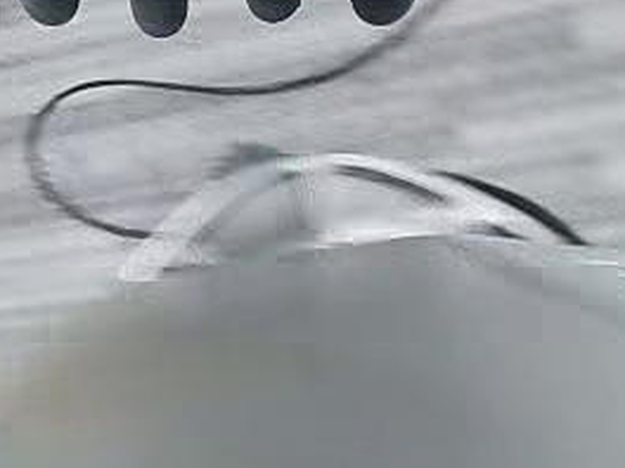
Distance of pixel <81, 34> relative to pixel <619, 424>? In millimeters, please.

544mm

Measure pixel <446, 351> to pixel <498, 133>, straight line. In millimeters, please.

400mm

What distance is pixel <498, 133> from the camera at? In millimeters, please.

607mm

